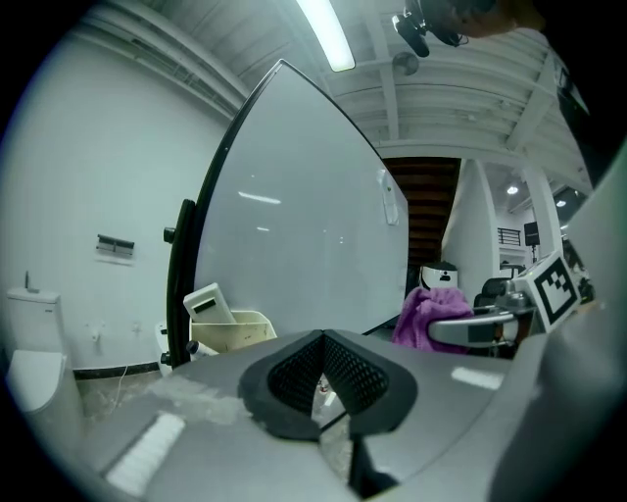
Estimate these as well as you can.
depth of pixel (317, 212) 15.7 inches
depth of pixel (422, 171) 69.1 inches
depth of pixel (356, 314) 22.3 inches
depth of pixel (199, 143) 40.1 inches
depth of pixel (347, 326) 20.8 inches
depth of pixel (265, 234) 11.6 inches
